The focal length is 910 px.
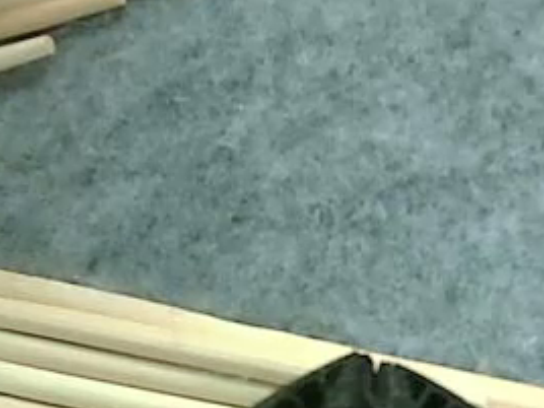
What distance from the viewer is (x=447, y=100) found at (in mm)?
168

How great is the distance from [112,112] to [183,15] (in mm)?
25

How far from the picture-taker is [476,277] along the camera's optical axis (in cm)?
15.4

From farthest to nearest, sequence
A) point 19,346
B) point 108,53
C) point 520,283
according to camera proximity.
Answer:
1. point 108,53
2. point 19,346
3. point 520,283

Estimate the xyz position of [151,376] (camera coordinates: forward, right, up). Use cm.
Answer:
(16.3, -2.0, -3.0)

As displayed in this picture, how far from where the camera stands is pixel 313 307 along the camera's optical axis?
0.533 ft

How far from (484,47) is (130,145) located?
0.07 metres

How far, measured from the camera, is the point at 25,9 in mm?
206

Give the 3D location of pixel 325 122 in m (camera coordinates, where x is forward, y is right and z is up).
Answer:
(0.175, 0.010, 0.015)

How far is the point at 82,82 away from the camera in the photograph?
0.20m

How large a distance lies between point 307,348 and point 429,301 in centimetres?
2.2

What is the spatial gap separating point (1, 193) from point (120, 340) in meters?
0.05

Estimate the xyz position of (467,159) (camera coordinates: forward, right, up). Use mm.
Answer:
(163, 35, 8)

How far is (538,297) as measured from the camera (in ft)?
0.49

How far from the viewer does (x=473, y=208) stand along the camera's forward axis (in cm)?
15.9

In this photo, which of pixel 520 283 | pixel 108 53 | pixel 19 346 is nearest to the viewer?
pixel 520 283

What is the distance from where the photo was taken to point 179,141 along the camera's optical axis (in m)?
0.18

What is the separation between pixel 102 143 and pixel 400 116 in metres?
0.06

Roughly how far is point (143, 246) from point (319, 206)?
0.04 metres

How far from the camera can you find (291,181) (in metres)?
0.17

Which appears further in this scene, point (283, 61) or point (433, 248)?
point (283, 61)

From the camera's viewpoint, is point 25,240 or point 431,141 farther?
point 25,240
